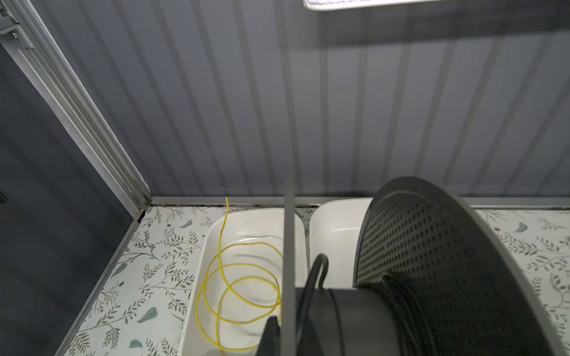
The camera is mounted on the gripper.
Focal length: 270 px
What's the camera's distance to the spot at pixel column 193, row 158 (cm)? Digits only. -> 55.6
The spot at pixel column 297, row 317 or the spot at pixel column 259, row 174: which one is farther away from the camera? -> spot at pixel column 259, row 174
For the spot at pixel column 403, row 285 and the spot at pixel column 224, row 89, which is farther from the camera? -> spot at pixel column 224, row 89
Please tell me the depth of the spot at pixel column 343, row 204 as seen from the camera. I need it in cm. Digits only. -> 45.1
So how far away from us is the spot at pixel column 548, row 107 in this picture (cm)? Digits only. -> 39.5
